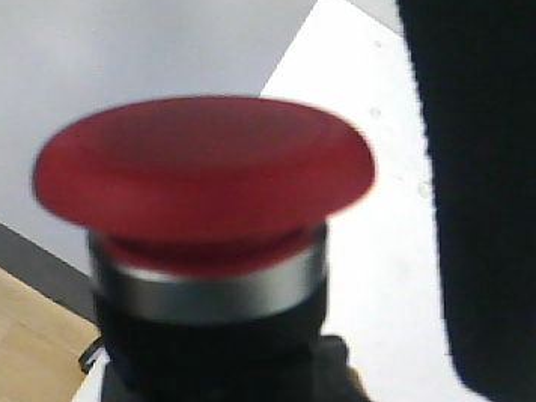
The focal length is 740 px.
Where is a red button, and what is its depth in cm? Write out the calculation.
Pixel: (196, 185)
Endpoints: (33, 185), (369, 185)
Apparent span = 369 - 33 = 336 px
Real span ~ 3.6 cm
Distance = focal length * real span / apparent span = 740 * 3.6 / 336 = 7.9 cm
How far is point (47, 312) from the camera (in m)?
1.256
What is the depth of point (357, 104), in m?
0.595
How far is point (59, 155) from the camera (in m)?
0.079
